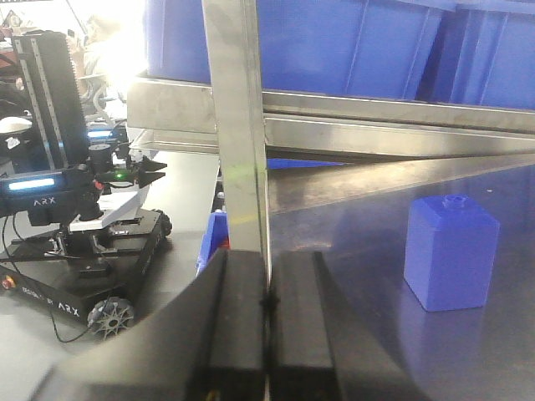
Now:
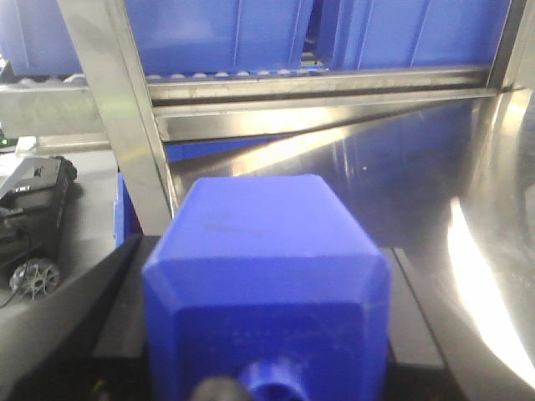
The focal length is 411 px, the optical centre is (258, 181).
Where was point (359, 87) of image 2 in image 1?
[481, 122]
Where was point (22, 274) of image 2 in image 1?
[101, 309]
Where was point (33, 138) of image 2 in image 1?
[150, 133]
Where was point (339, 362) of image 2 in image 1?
out of view
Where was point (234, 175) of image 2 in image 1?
[336, 181]
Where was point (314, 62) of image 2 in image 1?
[429, 102]
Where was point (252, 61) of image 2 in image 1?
[365, 91]
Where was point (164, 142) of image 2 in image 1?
[267, 146]
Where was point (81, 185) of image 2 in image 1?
[172, 242]
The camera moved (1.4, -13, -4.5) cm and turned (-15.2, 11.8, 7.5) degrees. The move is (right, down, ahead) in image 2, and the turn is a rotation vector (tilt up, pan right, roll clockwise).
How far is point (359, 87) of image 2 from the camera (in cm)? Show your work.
Same point in image 1: (481, 122)
Lens distortion: small
With the camera's turn undone = (481, 122) rotated by (15.2, -11.8, -7.5) degrees = (378, -10)
Shift in y = -10 − 87 = -97 px
Pixels from centre = -10 − 181 = -191 px
Depth = (focal length × move down − pixels from centre × move ahead) ÷ shift = (411 × (-13) − (-191) × (-4.5)) ÷ (-97) = (-5343 − 859.5) ÷ (-97) = -6202.5 ÷ (-97) = 63.9 cm
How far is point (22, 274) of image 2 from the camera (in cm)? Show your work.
Same point in image 1: (101, 309)
Lens distortion: small
With the camera's turn undone = (101, 309) rotated by (15.2, -11.8, -7.5) degrees = (19, 229)
Shift in y = 229 − 274 = -45 px
Pixels from centre = 229 − 181 = 48 px
Depth = (focal length × move down − pixels from centre × move ahead) ÷ shift = (411 × (-13) − 48 × (-4.5)) ÷ (-45) = (-5343 − (-216)) ÷ (-45) = -5127 ÷ (-45) = 113.9 cm
